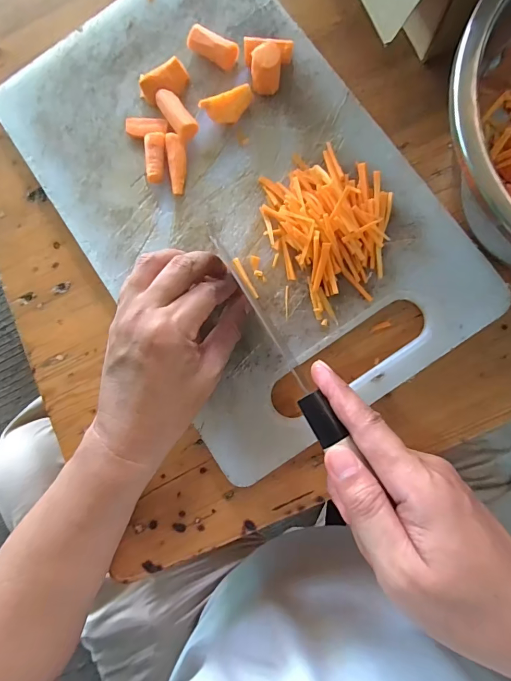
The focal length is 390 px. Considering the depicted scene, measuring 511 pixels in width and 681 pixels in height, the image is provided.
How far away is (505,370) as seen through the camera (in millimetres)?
290

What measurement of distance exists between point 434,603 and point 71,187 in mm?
372

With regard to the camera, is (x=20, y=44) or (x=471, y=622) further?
(x=20, y=44)

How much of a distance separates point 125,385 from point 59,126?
9.61 inches

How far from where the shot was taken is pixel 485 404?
0.289 metres

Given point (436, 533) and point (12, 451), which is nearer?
point (436, 533)

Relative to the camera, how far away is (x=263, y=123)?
1.031 ft

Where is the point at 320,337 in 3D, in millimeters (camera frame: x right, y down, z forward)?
(49, -3, 294)

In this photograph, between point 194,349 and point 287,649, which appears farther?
point 287,649

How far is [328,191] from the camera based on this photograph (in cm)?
29.1

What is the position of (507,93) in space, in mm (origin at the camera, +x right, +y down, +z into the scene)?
(199, -195, 307)

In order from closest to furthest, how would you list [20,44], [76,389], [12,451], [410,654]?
[410,654]
[76,389]
[20,44]
[12,451]

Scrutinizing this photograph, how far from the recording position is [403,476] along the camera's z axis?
0.192 m

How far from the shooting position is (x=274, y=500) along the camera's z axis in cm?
29.7

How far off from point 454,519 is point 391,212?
0.715 feet

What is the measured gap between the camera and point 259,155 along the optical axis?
0.313 meters

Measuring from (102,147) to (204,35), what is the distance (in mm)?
121

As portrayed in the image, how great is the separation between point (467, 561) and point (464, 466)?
0.968 ft

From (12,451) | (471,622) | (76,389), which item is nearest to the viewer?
(471,622)

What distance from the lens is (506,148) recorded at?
29.8 centimetres

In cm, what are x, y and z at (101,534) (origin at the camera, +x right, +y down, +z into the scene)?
(-10.6, 13.4, 26.7)

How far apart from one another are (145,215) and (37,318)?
128 millimetres

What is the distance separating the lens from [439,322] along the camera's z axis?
288 mm
